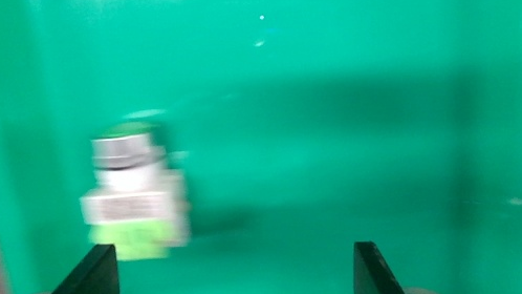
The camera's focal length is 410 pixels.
Input: Does the green button near column 134, row 207 appear on the right-hand side relative to the gripper? Answer yes or no.
Output: no
Input: Along the approach direction, how far must the gripper still advance to reach the green button near column 134, row 207?
Output: 2.9cm
